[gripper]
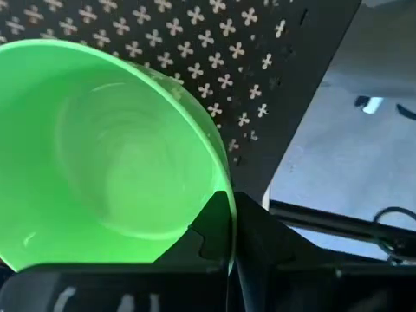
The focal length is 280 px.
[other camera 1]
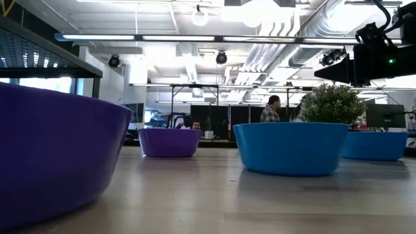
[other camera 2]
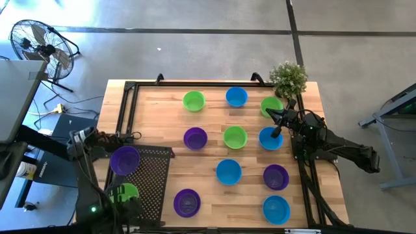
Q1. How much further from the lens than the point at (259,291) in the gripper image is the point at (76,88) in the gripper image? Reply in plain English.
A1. It's 2.3 inches farther away.

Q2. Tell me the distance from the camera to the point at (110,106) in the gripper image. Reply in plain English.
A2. The camera is 5.3 inches from the point at (110,106) in the gripper image.

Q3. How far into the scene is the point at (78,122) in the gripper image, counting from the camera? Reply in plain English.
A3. The camera is 5.4 inches from the point at (78,122) in the gripper image.

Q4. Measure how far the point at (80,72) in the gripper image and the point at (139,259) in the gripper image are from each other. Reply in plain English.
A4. That's roughly 3.6 inches.

